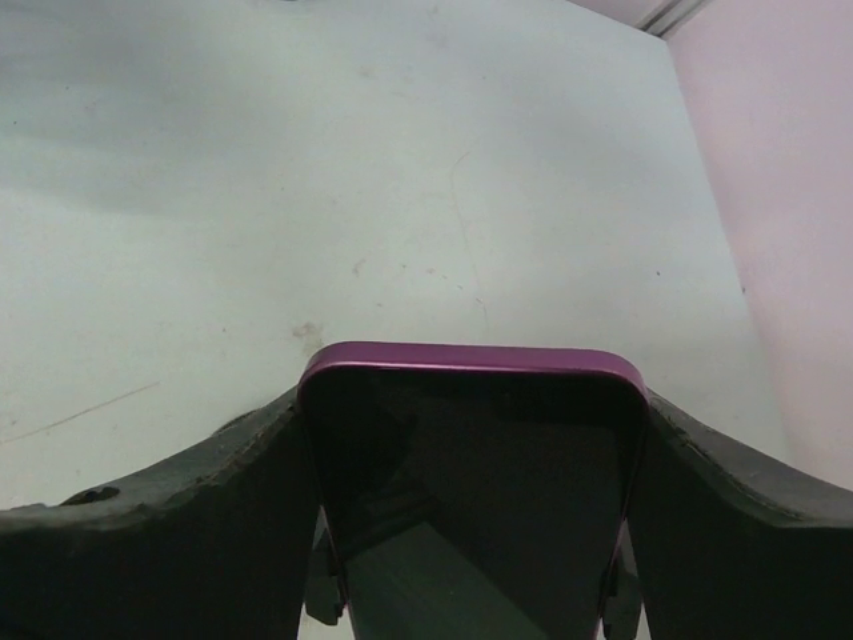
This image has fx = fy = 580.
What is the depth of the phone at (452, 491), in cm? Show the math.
Physical size: about 6.7 cm
Edges: (320, 491), (628, 491)
Size in pixels = 628 - 320 = 308 px
Depth = focal length * physical size / size in pixels = 580 * 6.7 / 308 = 12.6 cm
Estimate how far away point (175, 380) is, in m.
0.326
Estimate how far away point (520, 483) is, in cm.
12.1
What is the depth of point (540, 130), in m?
0.571
